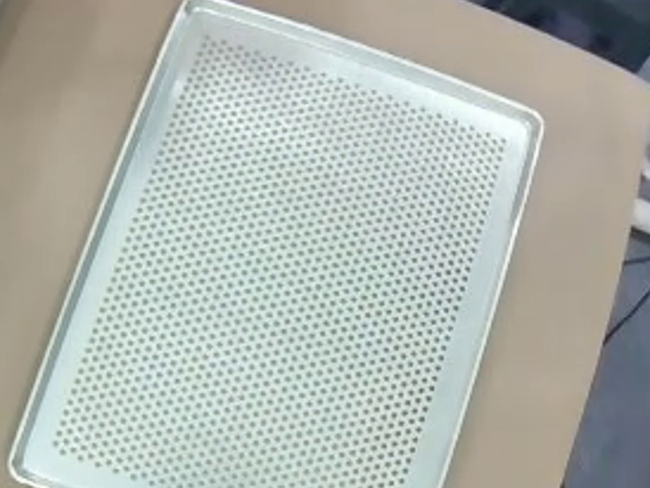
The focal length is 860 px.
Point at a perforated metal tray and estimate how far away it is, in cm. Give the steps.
Position in the image: (290, 285)
Endpoints: (93, 231), (479, 363)
Apparent size = sqrt((479 - 93)**2 + (363 - 231)**2) = 408 px
Physical size ~ 30.9 cm
Distance from the camera = focal length * physical size / apparent size = 860 * 30.9 / 408 = 65.1 cm
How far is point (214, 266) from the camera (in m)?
0.64
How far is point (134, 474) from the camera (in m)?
0.62
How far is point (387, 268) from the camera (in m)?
0.64
